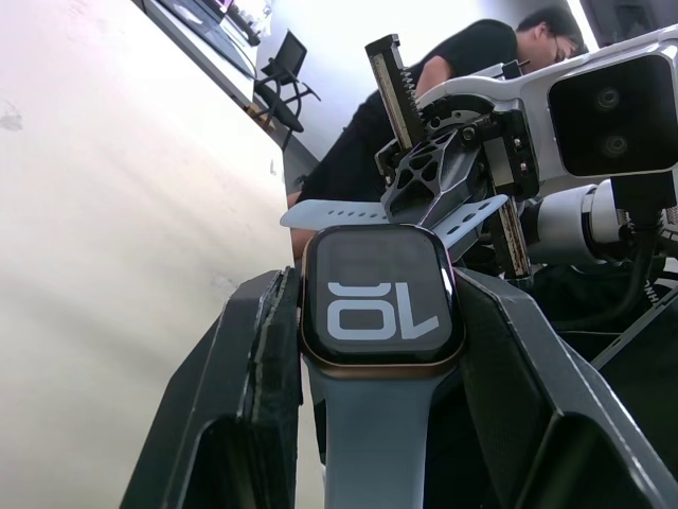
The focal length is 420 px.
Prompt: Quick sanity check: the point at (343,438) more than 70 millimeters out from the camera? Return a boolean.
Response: True

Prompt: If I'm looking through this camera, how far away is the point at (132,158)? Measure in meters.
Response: 0.324 meters.

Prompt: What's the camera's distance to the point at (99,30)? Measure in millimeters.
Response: I'd say 428 millimeters.

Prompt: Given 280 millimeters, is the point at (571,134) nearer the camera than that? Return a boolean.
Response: True

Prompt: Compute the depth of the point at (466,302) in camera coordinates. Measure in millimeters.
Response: I'd say 88 millimeters.

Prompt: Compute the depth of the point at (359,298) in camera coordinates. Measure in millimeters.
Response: Close to 89 millimeters.

